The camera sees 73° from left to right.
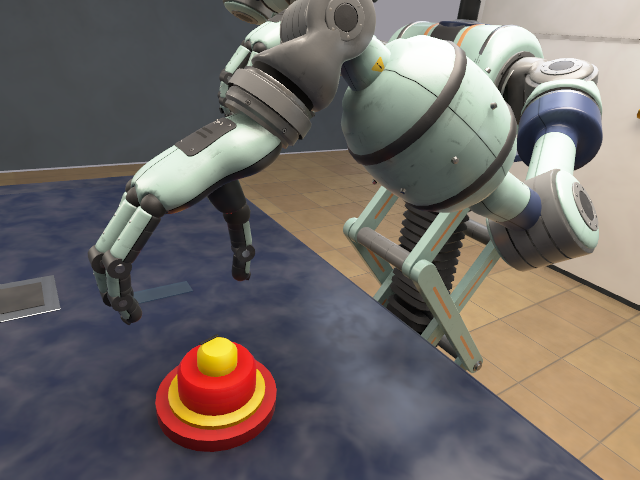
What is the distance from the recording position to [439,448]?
352 mm

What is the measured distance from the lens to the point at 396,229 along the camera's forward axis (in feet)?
10.319

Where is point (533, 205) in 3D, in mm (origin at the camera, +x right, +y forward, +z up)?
(207, 419, 33)

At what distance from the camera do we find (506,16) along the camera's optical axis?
8.906ft

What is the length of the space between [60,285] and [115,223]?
0.938ft

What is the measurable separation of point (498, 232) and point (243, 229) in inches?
10.79

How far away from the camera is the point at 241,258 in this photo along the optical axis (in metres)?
0.366

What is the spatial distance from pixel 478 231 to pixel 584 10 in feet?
6.708

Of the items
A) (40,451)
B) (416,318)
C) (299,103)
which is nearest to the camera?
(299,103)

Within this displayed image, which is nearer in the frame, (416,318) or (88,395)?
(88,395)

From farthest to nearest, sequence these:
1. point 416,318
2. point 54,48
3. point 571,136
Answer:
point 54,48 > point 416,318 > point 571,136

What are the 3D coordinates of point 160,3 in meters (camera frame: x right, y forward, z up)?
(-1.333, 3.610, 1.977)

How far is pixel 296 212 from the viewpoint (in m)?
3.263

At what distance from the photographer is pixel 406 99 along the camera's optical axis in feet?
0.995

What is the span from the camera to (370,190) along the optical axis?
12.841ft

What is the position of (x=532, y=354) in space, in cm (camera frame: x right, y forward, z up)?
(96.7, 196.6, -52.1)

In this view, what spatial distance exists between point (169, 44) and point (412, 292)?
142.40 inches

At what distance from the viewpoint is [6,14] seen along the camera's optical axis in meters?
3.114

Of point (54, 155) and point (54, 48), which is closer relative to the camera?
point (54, 48)

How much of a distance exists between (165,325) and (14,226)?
0.351 meters

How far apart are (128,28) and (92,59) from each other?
39.0 cm

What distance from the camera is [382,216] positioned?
41.11 inches

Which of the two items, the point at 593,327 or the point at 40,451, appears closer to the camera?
the point at 40,451
